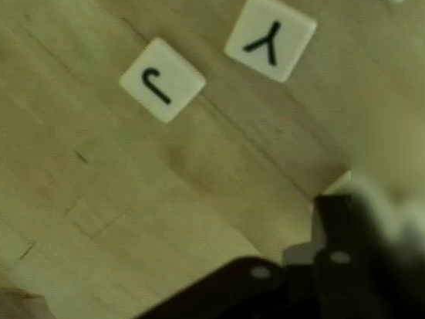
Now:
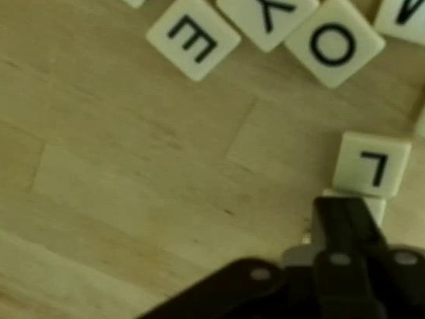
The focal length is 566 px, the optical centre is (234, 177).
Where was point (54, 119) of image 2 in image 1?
out of view
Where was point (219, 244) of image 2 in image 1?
out of view
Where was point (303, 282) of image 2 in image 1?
on the gripper
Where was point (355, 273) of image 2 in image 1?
on the gripper
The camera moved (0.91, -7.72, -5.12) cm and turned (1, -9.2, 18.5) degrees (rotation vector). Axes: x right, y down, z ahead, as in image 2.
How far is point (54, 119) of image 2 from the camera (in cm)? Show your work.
Same point in image 1: out of view, so can't triangulate
Depth by eye ≈ 17.3 cm
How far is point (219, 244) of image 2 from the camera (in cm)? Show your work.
Same point in image 1: out of view, so can't triangulate
Depth by eye ≈ 19.3 cm
